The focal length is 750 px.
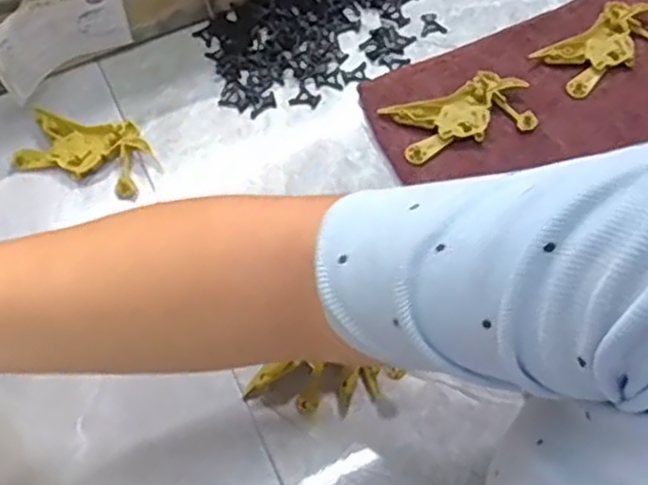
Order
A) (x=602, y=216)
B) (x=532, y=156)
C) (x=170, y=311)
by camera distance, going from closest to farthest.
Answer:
1. (x=602, y=216)
2. (x=170, y=311)
3. (x=532, y=156)

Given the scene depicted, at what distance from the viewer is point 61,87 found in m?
0.598

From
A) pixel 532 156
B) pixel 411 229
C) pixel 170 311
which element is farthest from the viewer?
pixel 532 156

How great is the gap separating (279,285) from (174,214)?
0.061m

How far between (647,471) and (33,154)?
0.474m

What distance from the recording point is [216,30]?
61.0cm

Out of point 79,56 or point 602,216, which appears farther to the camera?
point 79,56

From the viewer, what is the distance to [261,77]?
1.921 ft

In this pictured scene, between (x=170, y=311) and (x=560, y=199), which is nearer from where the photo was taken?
(x=560, y=199)

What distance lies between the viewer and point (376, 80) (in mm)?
564

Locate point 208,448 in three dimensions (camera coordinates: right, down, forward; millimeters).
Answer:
(-68, 121, 460)

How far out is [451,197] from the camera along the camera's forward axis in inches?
12.59

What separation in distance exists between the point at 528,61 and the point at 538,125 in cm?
5.9

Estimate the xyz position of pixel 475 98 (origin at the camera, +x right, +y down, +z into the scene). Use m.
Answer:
(0.112, -0.107, 0.543)

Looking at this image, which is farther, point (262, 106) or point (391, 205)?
point (262, 106)

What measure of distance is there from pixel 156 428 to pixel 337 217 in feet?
0.622

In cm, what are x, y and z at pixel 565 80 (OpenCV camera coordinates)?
(18.3, -12.3, 55.2)

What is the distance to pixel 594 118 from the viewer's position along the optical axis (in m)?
0.532

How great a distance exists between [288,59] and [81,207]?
0.625ft

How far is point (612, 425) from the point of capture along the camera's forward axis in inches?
10.78

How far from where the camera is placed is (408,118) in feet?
1.782

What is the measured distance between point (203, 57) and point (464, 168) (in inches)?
9.02

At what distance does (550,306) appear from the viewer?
25.8 centimetres
